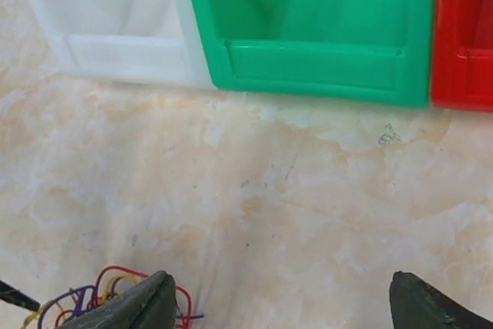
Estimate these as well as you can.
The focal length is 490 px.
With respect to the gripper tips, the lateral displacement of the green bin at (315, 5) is 0.6 inches right.
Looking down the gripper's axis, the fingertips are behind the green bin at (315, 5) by 8.1 inches.
